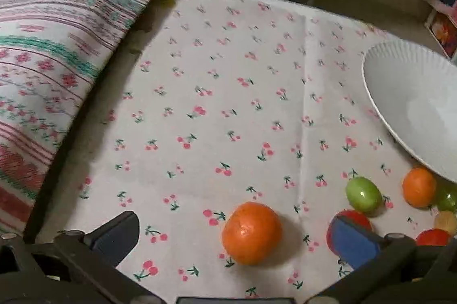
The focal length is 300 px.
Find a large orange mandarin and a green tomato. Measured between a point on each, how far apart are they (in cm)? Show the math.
Large orange mandarin: pixel (252, 232), depth ≈ 18.7 cm
Green tomato: pixel (364, 198), depth ≈ 22.6 cm
Offset across the image ≈ 9.5 cm
Depth offset = 22.6 - 18.7 = 3.9 cm
Straight-line distance = √(offset across the image² + depth offset²) = √(9.5² + 3.9²) = 10.3 cm
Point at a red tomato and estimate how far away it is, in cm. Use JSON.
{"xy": [430, 237], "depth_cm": 20.2}
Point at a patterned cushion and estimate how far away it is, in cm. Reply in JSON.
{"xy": [23, 53], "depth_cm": 22.3}
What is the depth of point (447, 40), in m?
1.03
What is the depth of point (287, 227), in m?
0.23
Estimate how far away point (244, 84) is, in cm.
31.3
